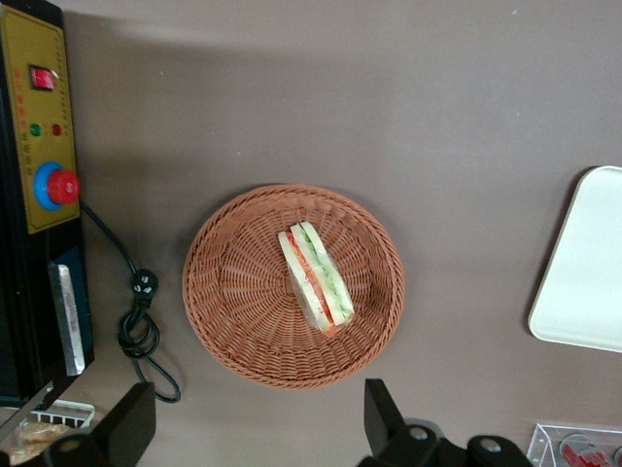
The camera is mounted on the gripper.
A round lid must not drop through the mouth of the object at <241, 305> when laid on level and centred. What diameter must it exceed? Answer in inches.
10.7
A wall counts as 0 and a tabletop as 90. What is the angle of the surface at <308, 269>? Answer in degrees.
41
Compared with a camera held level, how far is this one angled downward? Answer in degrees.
76
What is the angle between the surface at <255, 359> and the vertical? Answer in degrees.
28
